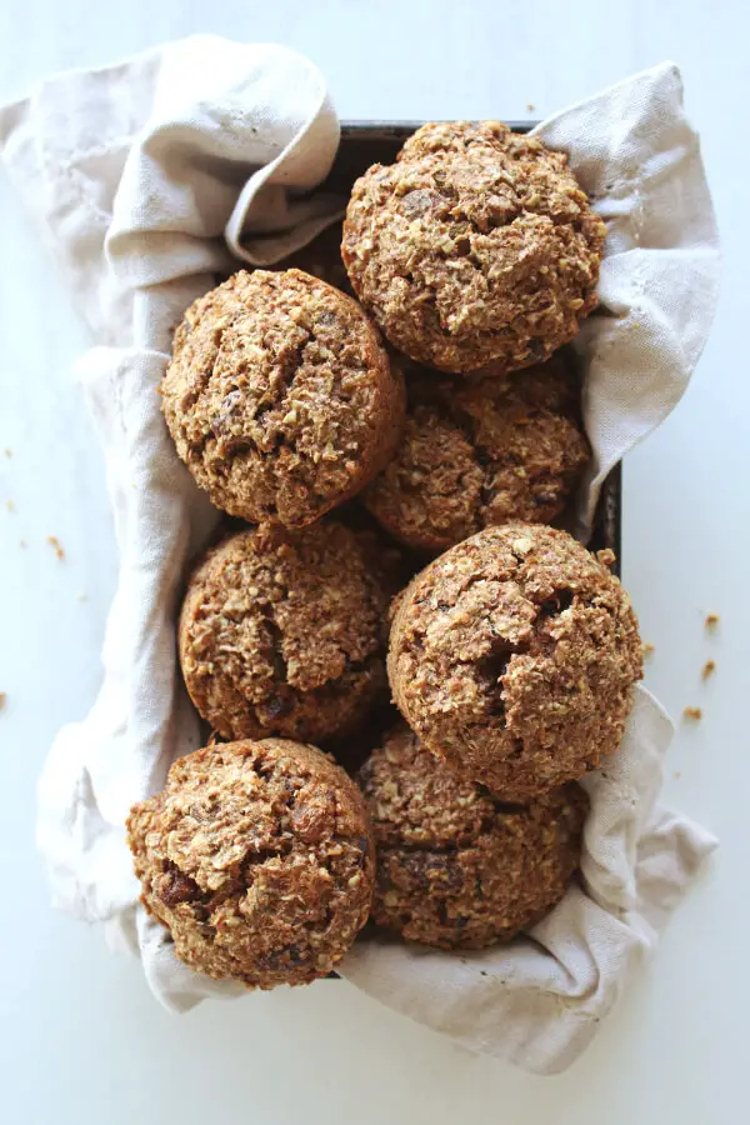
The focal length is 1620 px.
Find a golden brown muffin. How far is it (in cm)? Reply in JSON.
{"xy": [515, 659], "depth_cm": 44.0}
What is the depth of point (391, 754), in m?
0.501
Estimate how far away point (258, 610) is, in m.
0.487
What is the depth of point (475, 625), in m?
0.445
